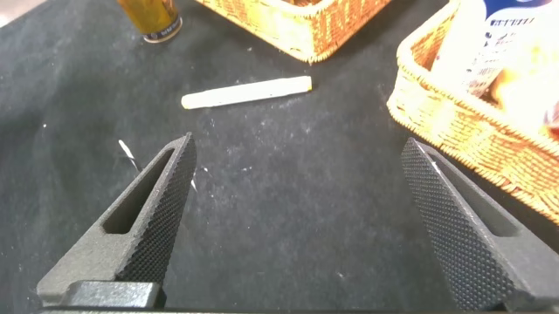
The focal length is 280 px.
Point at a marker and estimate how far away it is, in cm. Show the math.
Position in the image: (246, 92)
Opposite edges: (181, 102), (312, 83)
Span in the image = sqrt((312 - 181)^2 + (102 - 83)^2) = 132 px
True span: about 15.6 cm
Depth = focal length * true span / span in the image = 280 * 15.6 / 132 = 33.1 cm
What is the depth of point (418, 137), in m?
0.27
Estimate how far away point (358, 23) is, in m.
0.35
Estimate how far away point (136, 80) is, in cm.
39.0
